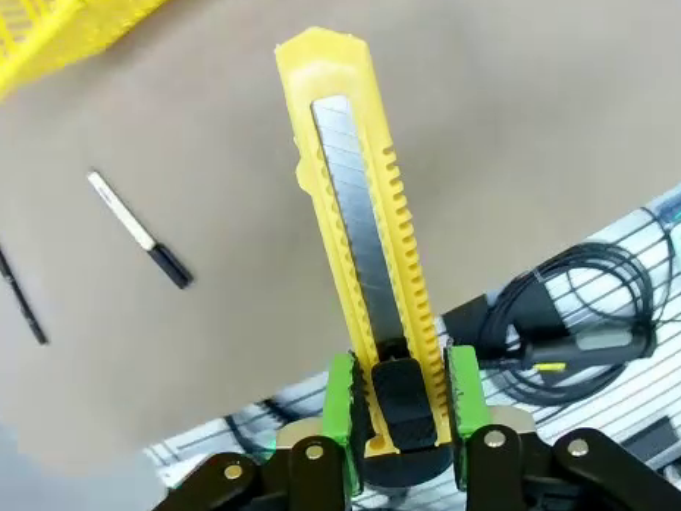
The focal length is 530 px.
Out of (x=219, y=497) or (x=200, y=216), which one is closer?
(x=219, y=497)

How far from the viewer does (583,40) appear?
0.369m

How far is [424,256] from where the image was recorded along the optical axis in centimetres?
45.2

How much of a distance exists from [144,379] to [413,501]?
1.522 feet

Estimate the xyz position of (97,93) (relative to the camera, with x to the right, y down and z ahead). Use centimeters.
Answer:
(-21.7, -14.0, 42.3)

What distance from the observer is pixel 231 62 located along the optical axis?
405 mm

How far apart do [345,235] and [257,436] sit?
0.664 metres

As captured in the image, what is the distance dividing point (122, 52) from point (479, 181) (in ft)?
1.061

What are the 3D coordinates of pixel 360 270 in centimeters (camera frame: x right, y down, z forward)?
(0.5, 0.4, 12.9)

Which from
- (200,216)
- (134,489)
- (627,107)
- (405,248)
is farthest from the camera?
(134,489)

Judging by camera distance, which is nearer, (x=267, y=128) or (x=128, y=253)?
(x=267, y=128)

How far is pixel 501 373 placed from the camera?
633 mm

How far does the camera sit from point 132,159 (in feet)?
1.455

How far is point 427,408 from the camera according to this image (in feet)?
0.460

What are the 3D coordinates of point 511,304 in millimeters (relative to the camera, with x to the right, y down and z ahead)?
(201, 59, 602)

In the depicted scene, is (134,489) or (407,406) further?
(134,489)

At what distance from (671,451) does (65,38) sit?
3.044 feet

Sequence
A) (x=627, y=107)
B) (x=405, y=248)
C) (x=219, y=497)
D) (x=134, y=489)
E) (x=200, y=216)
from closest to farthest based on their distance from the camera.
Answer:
(x=219, y=497)
(x=405, y=248)
(x=627, y=107)
(x=200, y=216)
(x=134, y=489)

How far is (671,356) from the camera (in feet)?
2.072

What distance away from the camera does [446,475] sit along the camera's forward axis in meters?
0.733

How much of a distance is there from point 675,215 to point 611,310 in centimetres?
14.7

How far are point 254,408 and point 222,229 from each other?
332 millimetres

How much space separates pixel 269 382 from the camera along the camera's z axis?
1.701 ft
